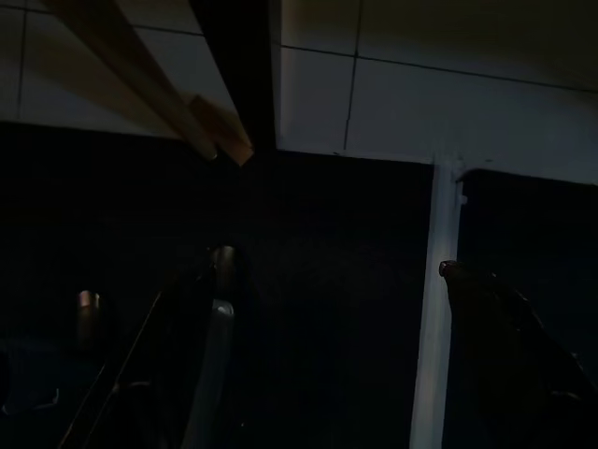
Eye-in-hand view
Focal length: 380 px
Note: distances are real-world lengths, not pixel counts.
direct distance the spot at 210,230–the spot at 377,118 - 37.7 centimeters
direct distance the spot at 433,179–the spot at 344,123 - 20.1 centimeters
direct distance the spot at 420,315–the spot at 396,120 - 37.5 centimeters
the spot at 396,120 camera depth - 71.8 centimeters
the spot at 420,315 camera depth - 71.6 centimeters
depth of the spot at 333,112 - 71.0 centimeters
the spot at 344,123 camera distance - 71.1 centimeters
